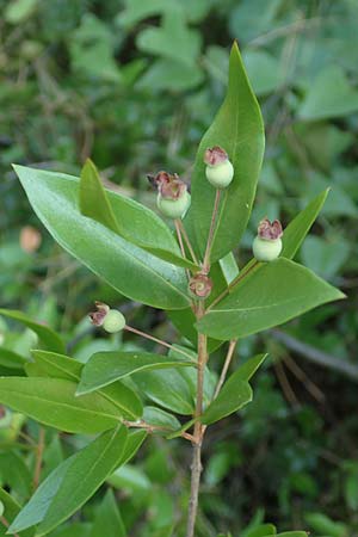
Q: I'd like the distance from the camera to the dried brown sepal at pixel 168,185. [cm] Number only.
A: 24.5
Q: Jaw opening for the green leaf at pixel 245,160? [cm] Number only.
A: 1.2
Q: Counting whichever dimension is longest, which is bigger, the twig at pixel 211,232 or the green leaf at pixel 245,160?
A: green leaf
